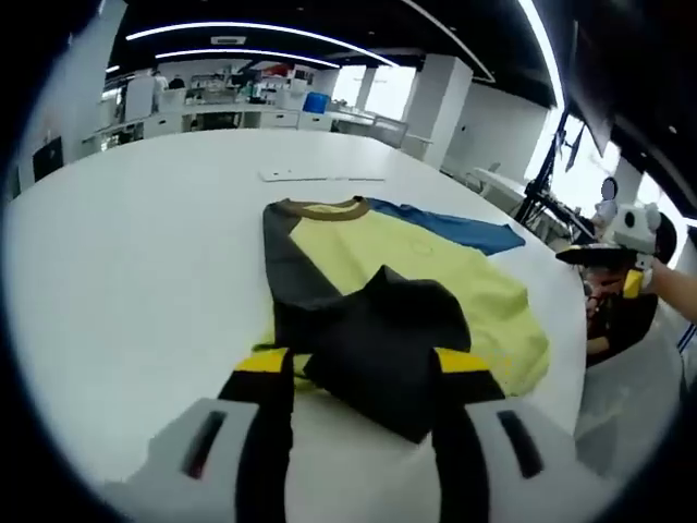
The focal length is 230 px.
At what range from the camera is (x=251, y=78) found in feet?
12.866

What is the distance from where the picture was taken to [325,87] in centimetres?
609.6

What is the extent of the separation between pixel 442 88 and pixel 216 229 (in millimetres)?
4778

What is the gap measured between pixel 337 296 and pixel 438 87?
4.856 m

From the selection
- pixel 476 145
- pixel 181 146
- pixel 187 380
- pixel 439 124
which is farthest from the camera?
pixel 476 145

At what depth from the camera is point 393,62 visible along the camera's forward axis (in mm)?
4489

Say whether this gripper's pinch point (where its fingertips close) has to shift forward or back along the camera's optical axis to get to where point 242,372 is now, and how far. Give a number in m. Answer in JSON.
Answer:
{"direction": "back", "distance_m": 0.042}

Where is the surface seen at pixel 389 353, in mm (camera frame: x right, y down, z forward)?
(19, 60, 131)

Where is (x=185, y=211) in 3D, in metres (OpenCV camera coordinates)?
(-0.232, -0.059, 0.239)

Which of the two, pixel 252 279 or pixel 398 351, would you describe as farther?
pixel 252 279

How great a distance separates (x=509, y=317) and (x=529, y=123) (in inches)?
218.04

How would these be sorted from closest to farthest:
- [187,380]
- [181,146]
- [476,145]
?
[187,380] → [181,146] → [476,145]

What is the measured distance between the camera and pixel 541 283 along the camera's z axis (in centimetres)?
34.7

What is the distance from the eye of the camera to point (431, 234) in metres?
0.347

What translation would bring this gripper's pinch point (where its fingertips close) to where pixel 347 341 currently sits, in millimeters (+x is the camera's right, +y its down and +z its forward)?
(-4, 2, 11)

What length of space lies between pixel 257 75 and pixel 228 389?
6484 millimetres

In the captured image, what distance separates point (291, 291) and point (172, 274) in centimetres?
12.2

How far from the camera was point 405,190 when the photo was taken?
51.6 centimetres

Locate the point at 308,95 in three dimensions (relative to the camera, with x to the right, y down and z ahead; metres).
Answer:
(-0.558, -1.789, 2.050)

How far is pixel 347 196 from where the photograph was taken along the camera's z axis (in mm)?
393

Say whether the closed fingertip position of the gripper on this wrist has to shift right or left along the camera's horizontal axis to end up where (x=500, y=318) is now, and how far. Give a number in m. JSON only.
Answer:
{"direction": "right", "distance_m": 0.148}

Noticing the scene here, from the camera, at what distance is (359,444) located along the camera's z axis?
0.106 m

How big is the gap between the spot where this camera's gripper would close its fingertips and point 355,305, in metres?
0.040

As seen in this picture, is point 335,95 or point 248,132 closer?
point 248,132

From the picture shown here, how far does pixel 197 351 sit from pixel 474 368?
17.1cm

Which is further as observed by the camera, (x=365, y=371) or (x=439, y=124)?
(x=439, y=124)

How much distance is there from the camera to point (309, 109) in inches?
84.75
